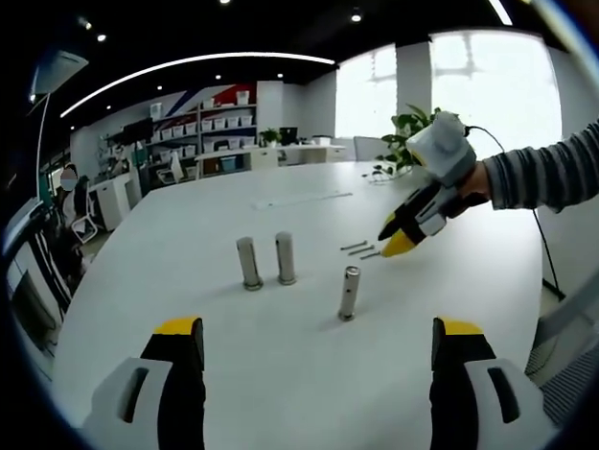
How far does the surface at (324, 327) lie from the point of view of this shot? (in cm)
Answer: 18.5 centimetres
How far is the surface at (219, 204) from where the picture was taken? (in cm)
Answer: 54.3 centimetres
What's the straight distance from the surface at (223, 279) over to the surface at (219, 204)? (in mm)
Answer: 339 millimetres
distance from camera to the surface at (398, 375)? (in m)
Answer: 0.124 metres
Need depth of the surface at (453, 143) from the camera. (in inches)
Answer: 6.3 inches
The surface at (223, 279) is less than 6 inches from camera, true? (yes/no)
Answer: no
